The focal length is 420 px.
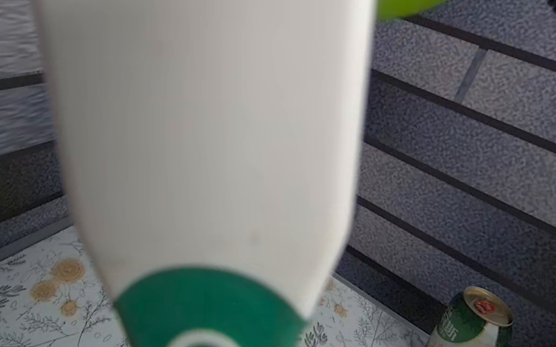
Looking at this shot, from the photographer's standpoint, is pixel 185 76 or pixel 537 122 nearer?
pixel 185 76

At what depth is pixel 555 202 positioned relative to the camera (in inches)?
23.62

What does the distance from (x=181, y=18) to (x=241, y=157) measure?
0.02 m

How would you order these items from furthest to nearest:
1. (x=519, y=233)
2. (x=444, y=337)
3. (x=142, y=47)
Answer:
1. (x=519, y=233)
2. (x=444, y=337)
3. (x=142, y=47)

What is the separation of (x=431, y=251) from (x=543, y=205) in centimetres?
15.4

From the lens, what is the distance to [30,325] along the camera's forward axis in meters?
0.44

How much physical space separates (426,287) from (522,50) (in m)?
0.34

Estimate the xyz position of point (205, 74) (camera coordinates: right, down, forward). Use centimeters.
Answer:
(-0.8, -1.0, 4.5)

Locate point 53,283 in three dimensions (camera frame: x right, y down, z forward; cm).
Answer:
(-27.3, 12.5, 49.2)

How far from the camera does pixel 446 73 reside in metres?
0.60

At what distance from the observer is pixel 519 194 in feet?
2.01

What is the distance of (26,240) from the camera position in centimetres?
54.3

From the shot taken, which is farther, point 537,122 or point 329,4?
point 537,122

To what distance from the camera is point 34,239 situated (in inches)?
21.69

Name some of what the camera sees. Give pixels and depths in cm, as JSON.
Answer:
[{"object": "green-and-white can", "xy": [467, 340], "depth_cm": 54.6}, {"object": "white brush", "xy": [201, 19], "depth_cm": 4.3}]

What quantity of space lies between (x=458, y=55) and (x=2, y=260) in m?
0.64

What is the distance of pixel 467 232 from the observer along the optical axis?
0.66m

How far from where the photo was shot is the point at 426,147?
25.44 inches
